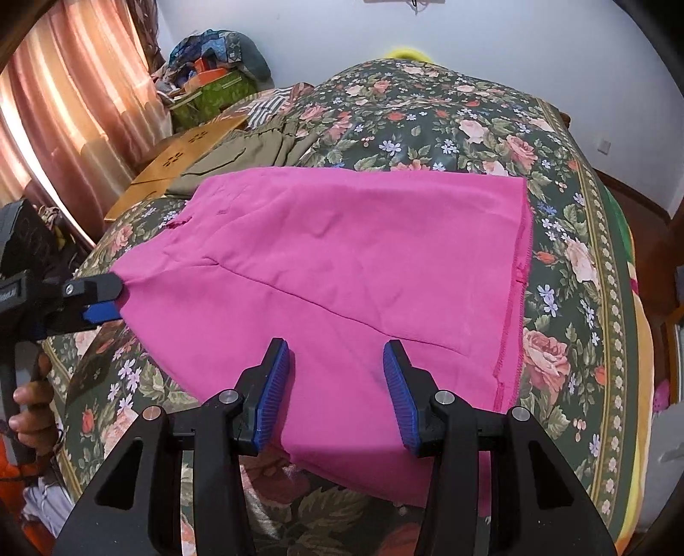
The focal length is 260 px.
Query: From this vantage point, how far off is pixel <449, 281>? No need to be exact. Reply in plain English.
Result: Pixel <449, 281> sits 14 cm from the camera.
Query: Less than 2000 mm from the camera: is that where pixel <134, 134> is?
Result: yes
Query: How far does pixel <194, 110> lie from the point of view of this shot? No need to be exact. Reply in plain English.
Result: The camera is separated from pixel <194, 110> by 120 cm.
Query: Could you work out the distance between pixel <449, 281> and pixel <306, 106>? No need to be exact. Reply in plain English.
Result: The vector from pixel <449, 281> to pixel <306, 106> has a length of 57 cm.
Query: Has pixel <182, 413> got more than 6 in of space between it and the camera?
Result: no
